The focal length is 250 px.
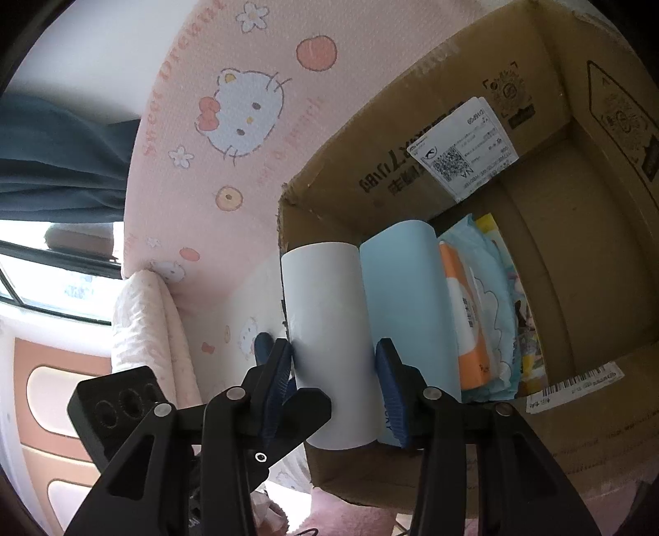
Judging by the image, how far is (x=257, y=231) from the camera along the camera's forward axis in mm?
580

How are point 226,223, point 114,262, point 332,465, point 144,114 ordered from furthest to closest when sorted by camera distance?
point 114,262 → point 226,223 → point 144,114 → point 332,465

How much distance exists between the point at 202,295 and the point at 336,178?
809 millimetres

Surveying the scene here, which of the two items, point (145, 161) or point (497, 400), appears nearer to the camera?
point (497, 400)

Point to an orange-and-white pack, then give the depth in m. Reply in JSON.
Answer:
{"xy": [465, 325], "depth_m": 0.144}

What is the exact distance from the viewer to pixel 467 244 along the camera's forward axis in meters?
0.19

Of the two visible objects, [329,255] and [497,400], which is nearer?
[329,255]

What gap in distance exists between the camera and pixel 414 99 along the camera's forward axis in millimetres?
135

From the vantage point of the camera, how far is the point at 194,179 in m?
0.45

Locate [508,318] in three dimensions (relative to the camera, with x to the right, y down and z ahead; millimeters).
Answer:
(137, 31, 160)

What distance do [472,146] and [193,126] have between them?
1.461 ft

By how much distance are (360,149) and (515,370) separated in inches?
8.42

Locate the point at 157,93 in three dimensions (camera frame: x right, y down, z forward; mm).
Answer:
(-306, -325, 275)

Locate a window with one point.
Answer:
[41,280]

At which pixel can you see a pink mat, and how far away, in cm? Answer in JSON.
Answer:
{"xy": [230, 123], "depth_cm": 36.4}

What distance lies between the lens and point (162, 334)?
616mm

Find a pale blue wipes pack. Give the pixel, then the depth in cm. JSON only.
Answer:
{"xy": [498, 305], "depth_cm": 16.8}

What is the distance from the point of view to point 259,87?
316mm

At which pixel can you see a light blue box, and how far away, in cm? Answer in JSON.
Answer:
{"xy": [407, 297], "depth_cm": 15.5}

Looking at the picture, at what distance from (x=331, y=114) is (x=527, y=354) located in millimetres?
429

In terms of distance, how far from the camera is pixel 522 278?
0.20 meters

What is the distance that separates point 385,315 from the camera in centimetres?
16.6
